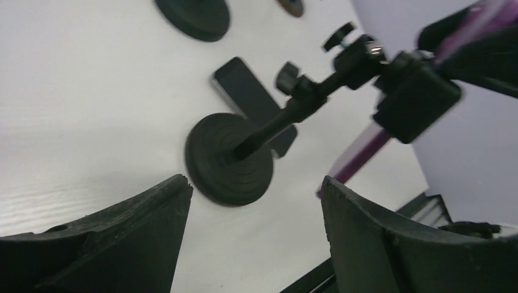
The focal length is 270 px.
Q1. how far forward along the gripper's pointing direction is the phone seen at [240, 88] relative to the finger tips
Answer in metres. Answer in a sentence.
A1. Depth-wise, along the approach, the phone seen at [240, 88] lies in front of the fingers by 0.206 metres.

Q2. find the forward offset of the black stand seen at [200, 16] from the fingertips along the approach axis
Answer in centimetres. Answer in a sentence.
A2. In the gripper's forward direction, the gap from the tips to the black stand seen at [200, 16] measures 26.6 centimetres.

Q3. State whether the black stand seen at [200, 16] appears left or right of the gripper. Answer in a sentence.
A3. The black stand seen at [200, 16] is positioned to the gripper's left.

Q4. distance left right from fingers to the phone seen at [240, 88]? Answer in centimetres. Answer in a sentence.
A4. The left/right gap between the gripper fingers and the phone seen at [240, 88] measures 2.8 centimetres to the left.

